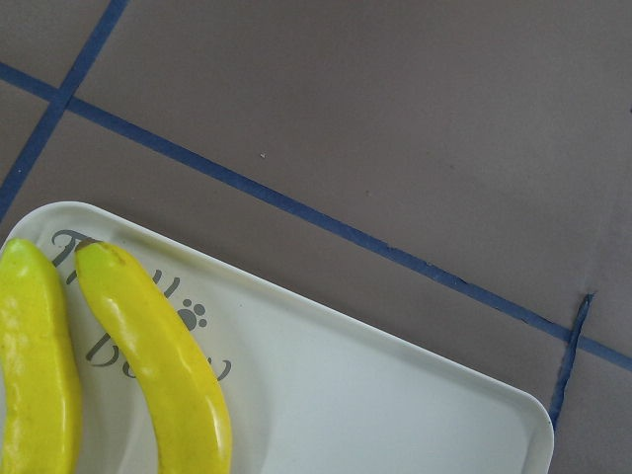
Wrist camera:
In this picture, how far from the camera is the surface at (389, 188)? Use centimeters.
33.4 cm
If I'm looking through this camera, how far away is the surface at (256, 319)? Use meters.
0.299 m
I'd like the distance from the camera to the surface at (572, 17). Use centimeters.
39.5 cm
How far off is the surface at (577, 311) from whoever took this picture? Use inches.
14.1 in
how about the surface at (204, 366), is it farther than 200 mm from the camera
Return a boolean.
True
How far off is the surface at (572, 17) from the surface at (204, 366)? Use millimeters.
411 mm
